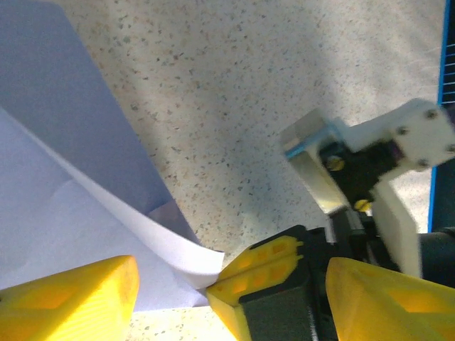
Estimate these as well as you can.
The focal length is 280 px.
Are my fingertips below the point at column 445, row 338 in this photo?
no
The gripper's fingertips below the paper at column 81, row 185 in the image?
yes
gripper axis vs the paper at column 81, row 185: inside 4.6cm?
no
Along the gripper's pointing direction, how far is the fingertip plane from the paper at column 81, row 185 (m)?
0.048m
